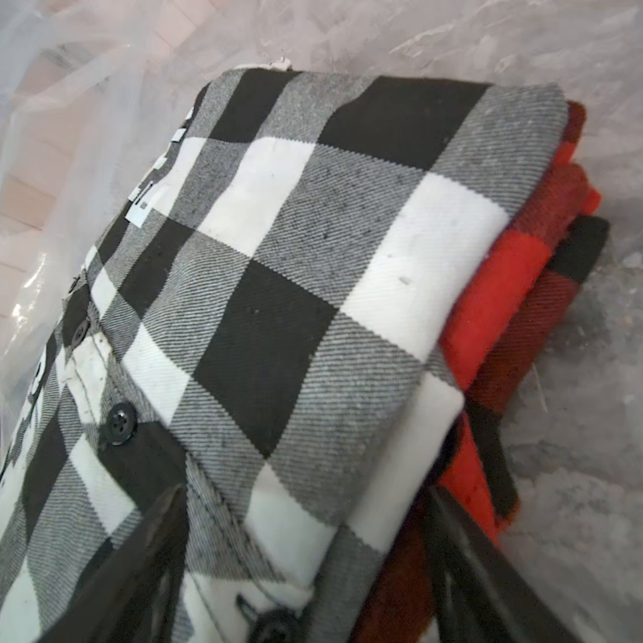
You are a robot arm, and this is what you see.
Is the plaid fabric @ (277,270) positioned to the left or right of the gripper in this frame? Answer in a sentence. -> I'd say left.
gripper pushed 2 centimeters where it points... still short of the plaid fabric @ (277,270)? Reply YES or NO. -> YES
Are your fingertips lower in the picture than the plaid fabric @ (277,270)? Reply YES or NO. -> YES.
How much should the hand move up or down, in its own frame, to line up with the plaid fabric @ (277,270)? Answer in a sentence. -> It's 3.7 centimeters up.
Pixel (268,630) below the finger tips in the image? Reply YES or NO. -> YES.
